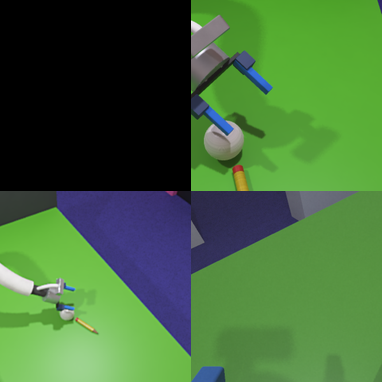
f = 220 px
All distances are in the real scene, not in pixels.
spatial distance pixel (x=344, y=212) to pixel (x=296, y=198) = 126.0 centimeters
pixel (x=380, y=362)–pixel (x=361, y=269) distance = 13.7 centimeters
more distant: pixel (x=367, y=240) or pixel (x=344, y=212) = Pixel (x=344, y=212)
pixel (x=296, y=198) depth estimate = 157.4 centimeters
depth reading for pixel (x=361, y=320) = 24.2 centimeters
